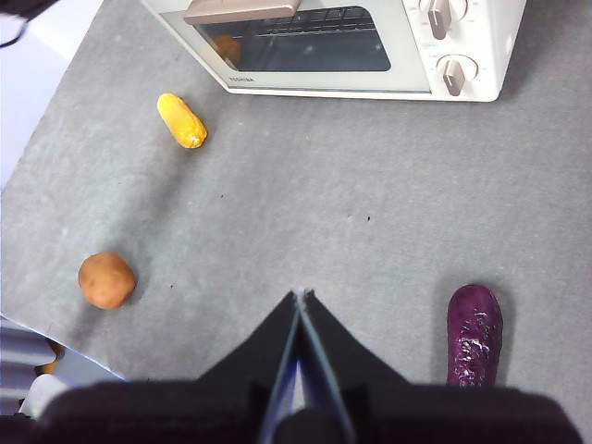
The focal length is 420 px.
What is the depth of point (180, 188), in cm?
61.5
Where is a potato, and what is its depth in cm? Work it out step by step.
Pixel: (106, 280)
Endpoints: (85, 259), (126, 301)
Span in the image = √((126 − 85)² + (301 − 259)²) = 59 px
True span ≈ 8.0 cm
Distance from the camera = focal length × true span ÷ span in the image = 420 × 8.0 ÷ 59 = 56.9 cm
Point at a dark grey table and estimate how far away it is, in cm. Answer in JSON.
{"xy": [324, 185], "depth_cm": 50.6}
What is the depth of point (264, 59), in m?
0.521
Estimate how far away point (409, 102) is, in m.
0.498
